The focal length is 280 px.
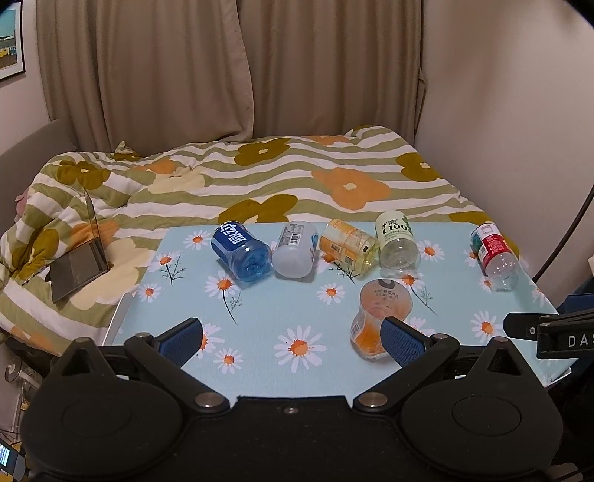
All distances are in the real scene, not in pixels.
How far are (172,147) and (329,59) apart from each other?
3.372ft

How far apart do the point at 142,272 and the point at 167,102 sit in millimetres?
1087

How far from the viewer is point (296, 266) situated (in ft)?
1.30

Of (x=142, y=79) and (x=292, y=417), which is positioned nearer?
(x=292, y=417)

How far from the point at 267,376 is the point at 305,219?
1.791 feet

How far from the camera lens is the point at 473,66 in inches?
30.98

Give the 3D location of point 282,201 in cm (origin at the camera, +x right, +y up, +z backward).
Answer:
(-2.9, 17.5, -86.5)

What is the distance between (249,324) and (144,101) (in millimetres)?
1525

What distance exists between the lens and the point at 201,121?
1316mm

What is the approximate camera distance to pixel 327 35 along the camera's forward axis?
1100 mm

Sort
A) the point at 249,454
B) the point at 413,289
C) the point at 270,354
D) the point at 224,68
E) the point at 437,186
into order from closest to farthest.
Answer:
the point at 249,454 → the point at 270,354 → the point at 413,289 → the point at 437,186 → the point at 224,68

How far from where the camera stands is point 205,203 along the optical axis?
3.092 ft

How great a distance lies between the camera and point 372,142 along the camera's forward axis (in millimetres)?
1292

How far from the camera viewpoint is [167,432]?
0.151 feet

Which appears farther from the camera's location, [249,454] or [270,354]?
[270,354]

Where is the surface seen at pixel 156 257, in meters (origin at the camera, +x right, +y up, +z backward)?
(-0.246, 0.000, -0.462)

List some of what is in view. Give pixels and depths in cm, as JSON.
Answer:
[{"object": "worktop", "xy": [267, 319], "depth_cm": 36.8}, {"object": "bed", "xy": [260, 174], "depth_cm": 105.7}]

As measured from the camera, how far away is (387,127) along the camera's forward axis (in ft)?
4.88
